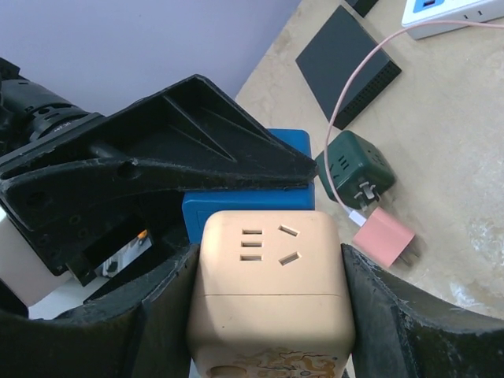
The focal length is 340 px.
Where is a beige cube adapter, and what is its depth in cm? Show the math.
Location: (272, 323)
Edge pixels: (193, 294), (348, 294)
Apparent span = 348 - 193 = 155 px
Physical span ≈ 5.3 cm
Distance from the camera = focal length * physical span / apparent span = 340 * 5.3 / 155 = 11.6 cm
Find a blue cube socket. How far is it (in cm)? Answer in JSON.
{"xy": [202, 202], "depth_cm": 14.7}
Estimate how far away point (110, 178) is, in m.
0.136
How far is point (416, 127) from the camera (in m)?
0.358
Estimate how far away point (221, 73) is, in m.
0.695
